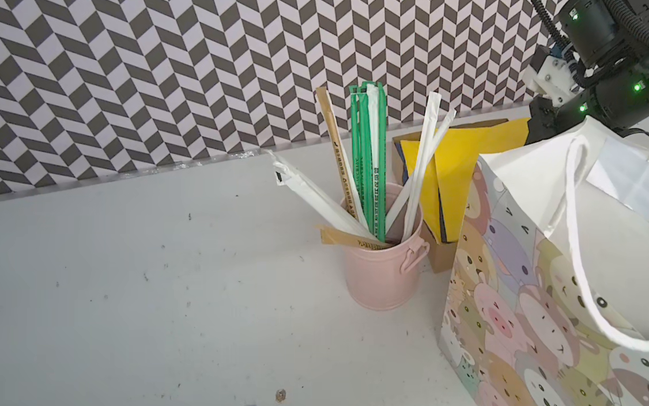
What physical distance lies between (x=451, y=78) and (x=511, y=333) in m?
0.521

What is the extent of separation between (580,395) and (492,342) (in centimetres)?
9.6

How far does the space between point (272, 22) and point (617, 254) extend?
0.520 m

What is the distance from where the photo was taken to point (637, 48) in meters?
0.252

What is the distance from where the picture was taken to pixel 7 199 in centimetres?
70.7

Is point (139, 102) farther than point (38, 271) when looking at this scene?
Yes

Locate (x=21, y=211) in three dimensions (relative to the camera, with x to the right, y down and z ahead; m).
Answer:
(-0.376, 0.012, 0.666)

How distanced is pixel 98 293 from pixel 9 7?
1.020 feet

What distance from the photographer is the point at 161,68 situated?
616mm

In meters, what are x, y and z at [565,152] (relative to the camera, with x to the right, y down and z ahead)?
(0.183, -0.037, 0.255)

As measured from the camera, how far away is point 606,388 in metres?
0.182

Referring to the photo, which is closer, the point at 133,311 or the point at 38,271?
the point at 133,311

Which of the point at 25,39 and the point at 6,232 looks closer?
the point at 25,39

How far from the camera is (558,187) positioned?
10.82 inches

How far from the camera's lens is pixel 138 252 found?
1.934 ft

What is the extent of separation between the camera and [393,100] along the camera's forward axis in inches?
27.00

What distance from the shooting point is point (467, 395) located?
0.389 metres

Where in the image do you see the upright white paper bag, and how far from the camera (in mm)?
(542, 368), 241 mm
